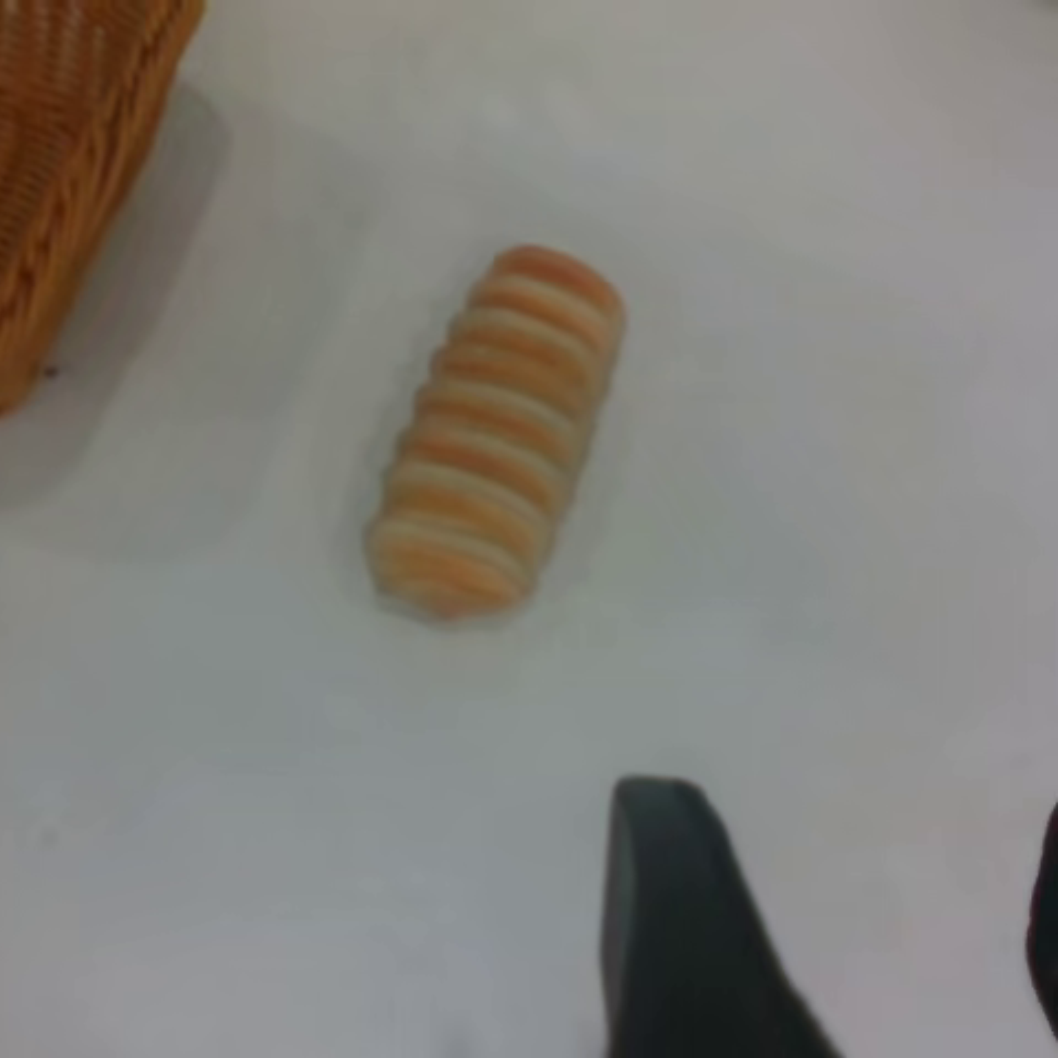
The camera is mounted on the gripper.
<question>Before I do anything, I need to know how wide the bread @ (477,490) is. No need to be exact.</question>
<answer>6 cm</answer>
